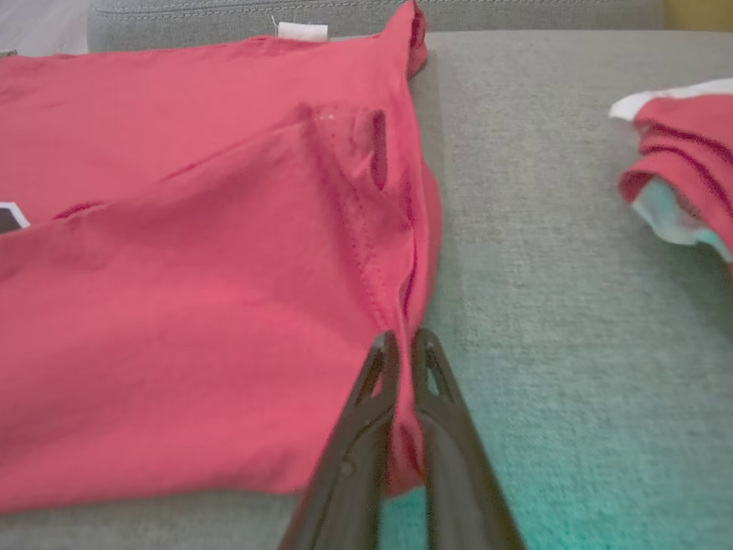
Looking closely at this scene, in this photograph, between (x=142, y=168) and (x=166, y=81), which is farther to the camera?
(x=166, y=81)

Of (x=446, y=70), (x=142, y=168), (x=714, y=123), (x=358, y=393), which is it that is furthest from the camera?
(x=446, y=70)

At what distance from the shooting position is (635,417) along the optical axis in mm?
96

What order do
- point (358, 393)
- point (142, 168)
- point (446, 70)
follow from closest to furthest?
point (358, 393) < point (142, 168) < point (446, 70)

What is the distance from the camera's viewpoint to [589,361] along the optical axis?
0.10 metres

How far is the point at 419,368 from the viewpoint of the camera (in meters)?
0.09

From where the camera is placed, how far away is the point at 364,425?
73 millimetres

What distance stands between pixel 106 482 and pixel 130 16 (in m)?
0.42

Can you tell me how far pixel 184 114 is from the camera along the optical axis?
18.8cm

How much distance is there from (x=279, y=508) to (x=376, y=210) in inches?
3.12

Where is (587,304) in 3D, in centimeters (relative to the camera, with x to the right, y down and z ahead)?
(6.5, 0.8, 11.5)

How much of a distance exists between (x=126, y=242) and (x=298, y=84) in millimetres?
109

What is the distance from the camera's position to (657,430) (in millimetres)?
93

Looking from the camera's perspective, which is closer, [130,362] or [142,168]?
[130,362]

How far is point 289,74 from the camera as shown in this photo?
7.97 inches

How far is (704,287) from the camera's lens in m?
0.12

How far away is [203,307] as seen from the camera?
0.12 metres

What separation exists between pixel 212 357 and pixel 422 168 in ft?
0.26

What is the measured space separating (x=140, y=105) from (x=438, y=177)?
14.1 cm

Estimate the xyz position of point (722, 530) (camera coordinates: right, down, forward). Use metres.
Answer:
(0.081, 0.058, 0.080)

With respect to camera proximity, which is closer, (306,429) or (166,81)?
(306,429)

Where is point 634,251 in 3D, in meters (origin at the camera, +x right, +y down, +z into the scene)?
(0.085, -0.008, 0.125)

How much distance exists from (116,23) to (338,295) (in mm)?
417
